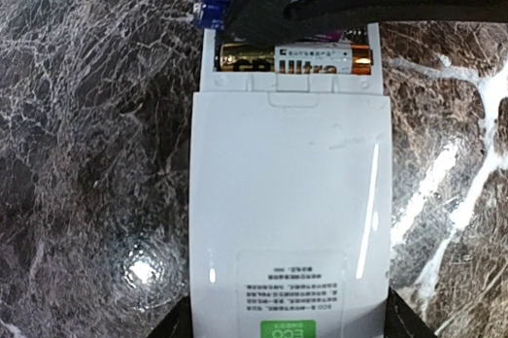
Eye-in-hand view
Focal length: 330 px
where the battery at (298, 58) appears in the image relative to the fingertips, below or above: above
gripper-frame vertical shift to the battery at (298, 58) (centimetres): up 7.0
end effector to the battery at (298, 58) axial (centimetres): 2.8
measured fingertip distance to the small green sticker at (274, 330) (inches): 0.6
